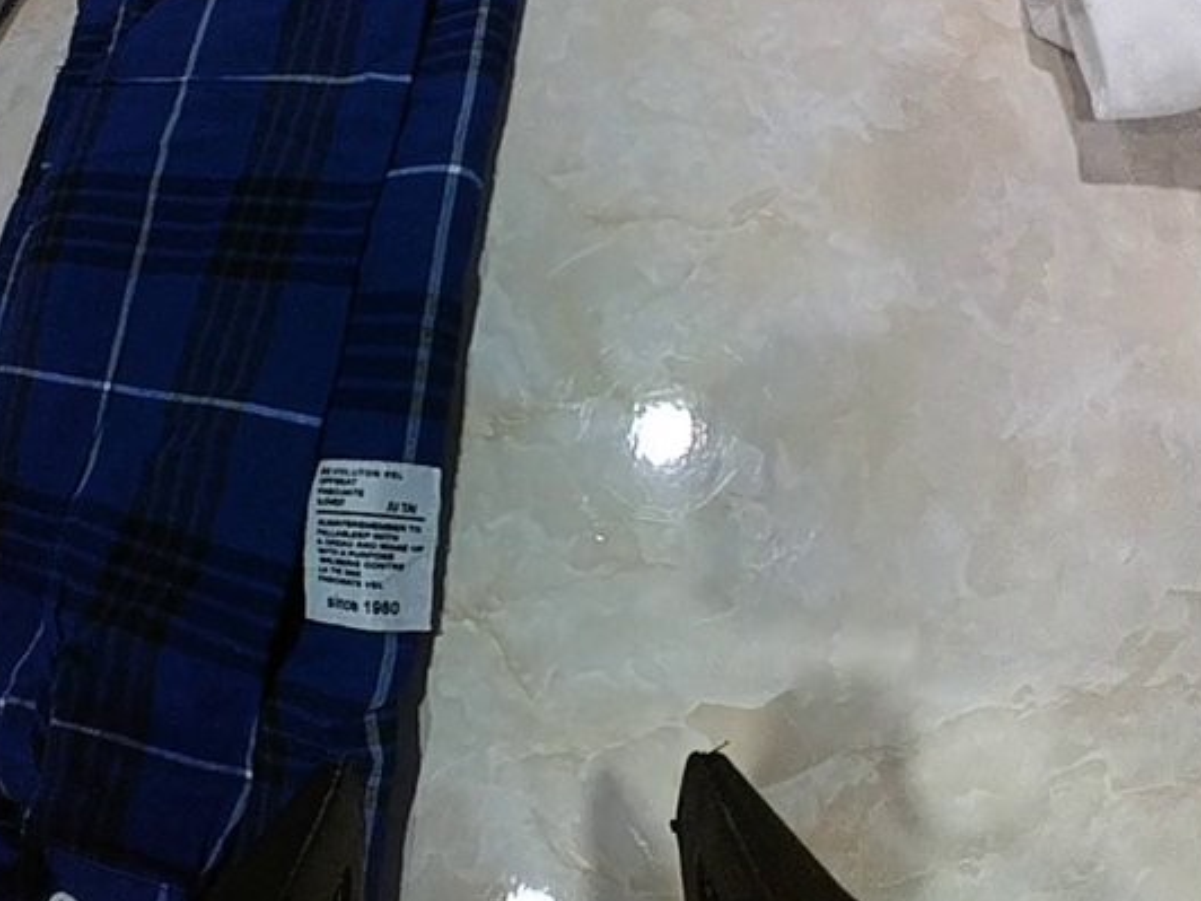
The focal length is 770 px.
The estimated width of the white label at (369, 509) is 4 cm.
Relative to the camera, the plaid shirt at (229, 278) sits at a depth of 25 cm.
From where the picture was taken, the white label at (369, 509) is about 22 cm away.
